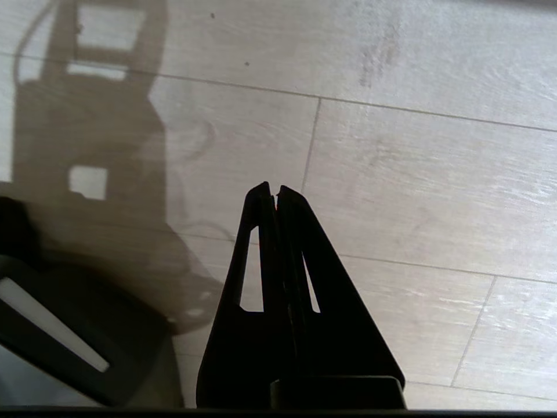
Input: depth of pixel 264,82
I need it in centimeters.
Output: 43.5
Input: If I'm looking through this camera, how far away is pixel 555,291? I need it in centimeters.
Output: 55.6
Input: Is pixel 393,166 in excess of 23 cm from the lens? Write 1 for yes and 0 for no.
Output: 1
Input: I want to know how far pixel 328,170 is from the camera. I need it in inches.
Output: 18.7
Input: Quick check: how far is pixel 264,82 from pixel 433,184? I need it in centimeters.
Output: 24.7
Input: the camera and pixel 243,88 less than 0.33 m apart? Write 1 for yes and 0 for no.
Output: 0
